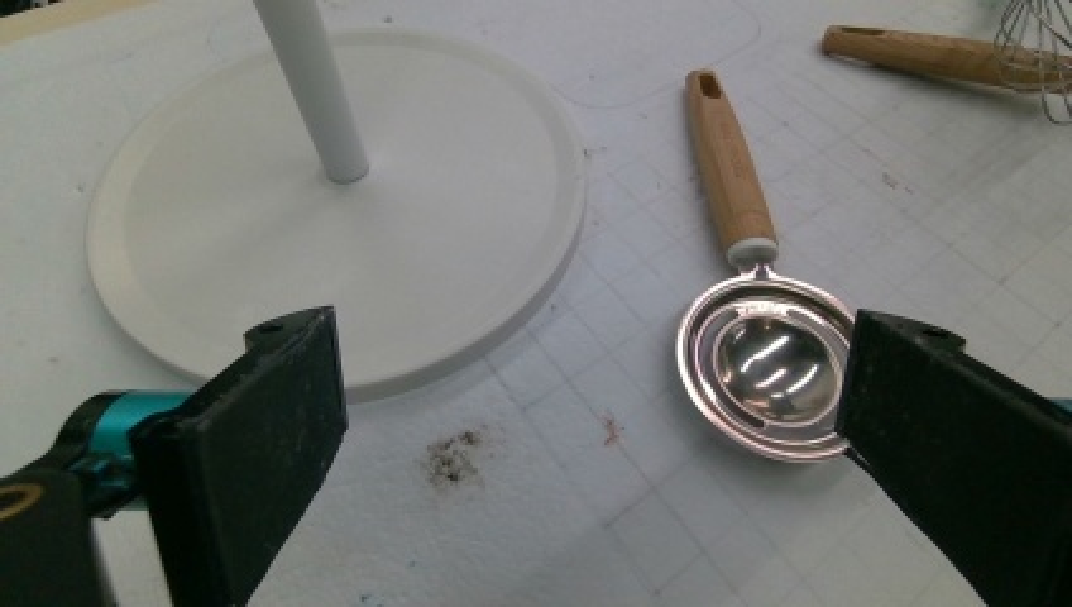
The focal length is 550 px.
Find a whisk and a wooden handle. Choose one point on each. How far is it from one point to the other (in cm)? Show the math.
Whisk: at (1030, 31), depth ~ 33.0 cm
Wooden handle: at (734, 198), depth ~ 22.7 cm
Gap across the image ~ 24.8 cm
Depth gap = 33.0 - 22.7 = 10.3 cm
Total distance = sqrt(gap across the image**2 + depth gap**2) = sqrt(24.8**2 + 10.3**2) = 26.9 cm
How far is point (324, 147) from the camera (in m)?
0.220
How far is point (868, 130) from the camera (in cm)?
28.0
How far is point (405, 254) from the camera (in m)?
0.219
